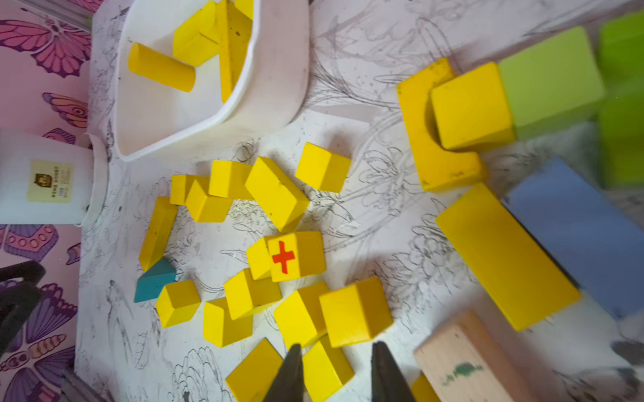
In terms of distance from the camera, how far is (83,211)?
0.520 metres

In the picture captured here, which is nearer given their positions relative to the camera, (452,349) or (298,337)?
(452,349)

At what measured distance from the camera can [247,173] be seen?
0.257 metres

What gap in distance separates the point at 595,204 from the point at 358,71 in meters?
0.155

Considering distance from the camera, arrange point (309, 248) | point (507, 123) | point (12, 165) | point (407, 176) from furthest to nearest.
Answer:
point (12, 165)
point (309, 248)
point (407, 176)
point (507, 123)

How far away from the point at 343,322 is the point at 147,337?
348 mm

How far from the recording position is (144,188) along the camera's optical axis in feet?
1.401

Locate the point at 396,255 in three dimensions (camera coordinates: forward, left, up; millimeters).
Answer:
(177, -48, -32)

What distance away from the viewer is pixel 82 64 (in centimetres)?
69.1

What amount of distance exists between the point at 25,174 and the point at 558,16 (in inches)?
25.61

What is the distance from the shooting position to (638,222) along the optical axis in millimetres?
111

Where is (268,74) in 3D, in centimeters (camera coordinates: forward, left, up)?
(18.7, 3.5, 7.7)

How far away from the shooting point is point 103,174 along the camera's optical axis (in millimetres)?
519

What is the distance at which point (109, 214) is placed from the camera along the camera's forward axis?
1.672 feet

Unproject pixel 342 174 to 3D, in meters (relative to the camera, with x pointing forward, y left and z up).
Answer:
(0.200, -0.015, 0.018)

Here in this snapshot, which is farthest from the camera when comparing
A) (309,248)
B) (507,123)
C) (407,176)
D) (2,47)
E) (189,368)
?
(2,47)

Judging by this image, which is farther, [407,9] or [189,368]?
[189,368]

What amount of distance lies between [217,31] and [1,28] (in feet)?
2.129

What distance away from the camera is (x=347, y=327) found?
0.163m

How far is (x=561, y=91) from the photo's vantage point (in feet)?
0.352

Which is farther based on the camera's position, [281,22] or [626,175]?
[281,22]

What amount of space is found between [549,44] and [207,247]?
31.7cm

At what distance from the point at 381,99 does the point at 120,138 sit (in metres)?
0.288
